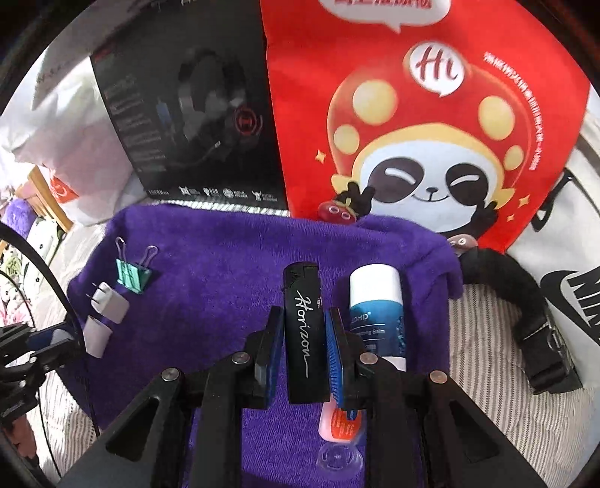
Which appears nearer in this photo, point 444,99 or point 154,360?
point 444,99

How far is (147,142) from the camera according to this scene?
18.6 centimetres

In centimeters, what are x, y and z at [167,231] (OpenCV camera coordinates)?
(-14.0, -2.4, 20.4)

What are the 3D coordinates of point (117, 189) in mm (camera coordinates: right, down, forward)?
(-260, -91, 232)

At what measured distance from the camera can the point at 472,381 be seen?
0.409 feet

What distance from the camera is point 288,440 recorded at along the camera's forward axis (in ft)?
0.373

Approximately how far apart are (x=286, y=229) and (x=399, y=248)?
8.5 centimetres

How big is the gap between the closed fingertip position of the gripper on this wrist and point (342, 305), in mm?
46

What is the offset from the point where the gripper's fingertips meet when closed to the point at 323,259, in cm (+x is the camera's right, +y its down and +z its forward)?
(1.3, -3.3, 4.9)

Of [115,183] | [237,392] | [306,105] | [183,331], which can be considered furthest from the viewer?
[115,183]

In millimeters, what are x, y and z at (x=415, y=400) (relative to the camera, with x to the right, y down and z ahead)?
(38, 49, 60)

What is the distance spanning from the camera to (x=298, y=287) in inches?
4.92

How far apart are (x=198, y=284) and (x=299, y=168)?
128 mm

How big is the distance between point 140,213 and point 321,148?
20.1 cm

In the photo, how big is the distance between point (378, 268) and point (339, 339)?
6.9cm

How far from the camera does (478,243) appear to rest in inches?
6.59

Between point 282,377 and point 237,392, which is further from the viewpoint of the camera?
point 282,377

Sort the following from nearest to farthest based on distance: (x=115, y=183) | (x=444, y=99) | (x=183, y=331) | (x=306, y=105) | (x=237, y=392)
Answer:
(x=237, y=392) → (x=444, y=99) → (x=306, y=105) → (x=183, y=331) → (x=115, y=183)

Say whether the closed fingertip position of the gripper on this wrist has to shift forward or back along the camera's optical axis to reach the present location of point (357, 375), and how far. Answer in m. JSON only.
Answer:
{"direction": "back", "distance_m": 0.055}

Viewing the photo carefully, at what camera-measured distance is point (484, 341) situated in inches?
5.58

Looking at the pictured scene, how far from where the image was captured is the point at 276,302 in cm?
17.1

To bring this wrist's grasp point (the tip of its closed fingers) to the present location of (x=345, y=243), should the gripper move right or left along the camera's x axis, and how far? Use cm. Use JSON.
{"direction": "right", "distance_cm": 2.9}

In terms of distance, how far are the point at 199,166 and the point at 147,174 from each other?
9.4cm

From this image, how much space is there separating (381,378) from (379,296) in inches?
2.85

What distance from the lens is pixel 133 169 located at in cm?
23.5

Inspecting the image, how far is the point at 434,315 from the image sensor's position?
0.433ft

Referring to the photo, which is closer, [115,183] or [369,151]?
[369,151]
